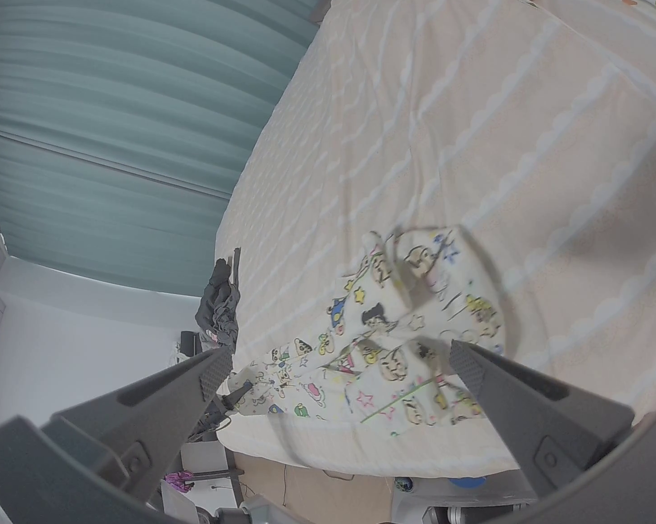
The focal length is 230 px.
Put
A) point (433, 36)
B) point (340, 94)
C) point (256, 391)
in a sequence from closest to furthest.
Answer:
point (433, 36) < point (340, 94) < point (256, 391)

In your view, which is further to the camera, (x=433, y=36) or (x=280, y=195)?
(x=280, y=195)

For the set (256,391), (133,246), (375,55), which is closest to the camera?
(375,55)

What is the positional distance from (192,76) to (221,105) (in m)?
0.262

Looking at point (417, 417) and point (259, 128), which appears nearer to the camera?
point (417, 417)

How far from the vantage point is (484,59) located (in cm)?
17.3

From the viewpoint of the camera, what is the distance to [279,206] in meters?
0.709

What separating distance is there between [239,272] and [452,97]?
96.4cm

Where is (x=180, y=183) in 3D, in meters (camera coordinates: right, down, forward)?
(-1.142, -0.571, 1.542)

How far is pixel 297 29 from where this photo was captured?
969 millimetres

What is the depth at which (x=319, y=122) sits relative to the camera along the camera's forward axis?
22.78 inches

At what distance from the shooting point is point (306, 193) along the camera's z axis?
564mm

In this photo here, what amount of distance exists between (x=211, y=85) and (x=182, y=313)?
8.006 ft

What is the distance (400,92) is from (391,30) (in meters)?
0.104

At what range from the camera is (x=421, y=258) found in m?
0.266

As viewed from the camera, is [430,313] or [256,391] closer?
[430,313]

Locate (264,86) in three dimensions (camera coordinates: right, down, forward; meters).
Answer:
(-0.411, -1.083, 1.182)

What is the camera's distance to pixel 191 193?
164.0cm

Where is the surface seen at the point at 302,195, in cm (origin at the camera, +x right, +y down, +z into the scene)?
(-6.7, -17.1, 58.1)

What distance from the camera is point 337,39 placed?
1.405ft

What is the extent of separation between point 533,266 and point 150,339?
10.295ft

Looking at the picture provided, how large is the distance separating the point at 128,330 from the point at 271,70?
287.5 centimetres

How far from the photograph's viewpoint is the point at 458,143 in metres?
0.229
